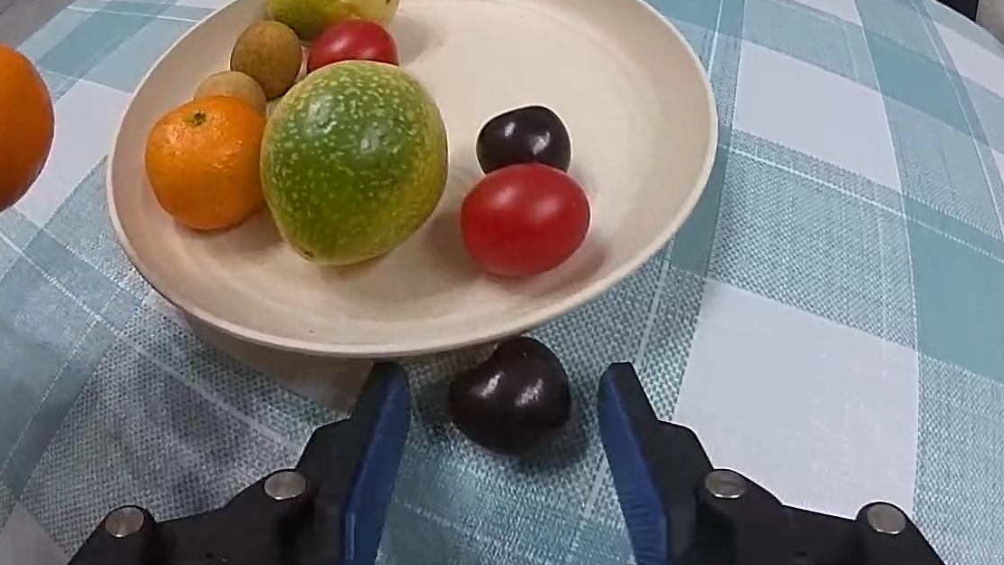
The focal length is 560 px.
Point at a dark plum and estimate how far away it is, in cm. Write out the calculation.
Pixel: (522, 139)
Opposite edges: (477, 141), (569, 137)
Size in the image = √((569 - 477)² + (141 - 137)²) = 92 px
Actual size ≈ 2.6 cm
Distance = focal length · actual size / size in the image = 560 · 2.6 / 92 = 15.8 cm
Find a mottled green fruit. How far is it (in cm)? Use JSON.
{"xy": [352, 161], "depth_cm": 11.7}
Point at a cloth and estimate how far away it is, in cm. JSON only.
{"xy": [808, 359], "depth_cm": 13.7}
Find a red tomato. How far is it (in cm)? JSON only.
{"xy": [522, 220], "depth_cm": 12.9}
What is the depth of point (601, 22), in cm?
20.6
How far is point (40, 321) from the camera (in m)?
0.136
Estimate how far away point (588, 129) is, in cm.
18.3
